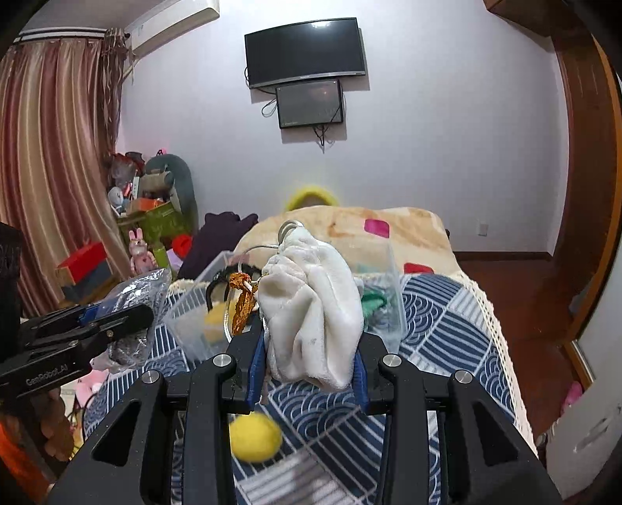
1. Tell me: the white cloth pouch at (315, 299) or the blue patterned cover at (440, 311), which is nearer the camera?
white cloth pouch
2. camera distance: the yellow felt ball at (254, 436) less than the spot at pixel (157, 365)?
Yes
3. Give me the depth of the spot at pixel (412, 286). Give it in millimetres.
309
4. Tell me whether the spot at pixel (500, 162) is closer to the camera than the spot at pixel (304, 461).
No
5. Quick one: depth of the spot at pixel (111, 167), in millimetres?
1404
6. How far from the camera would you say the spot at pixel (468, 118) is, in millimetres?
1145
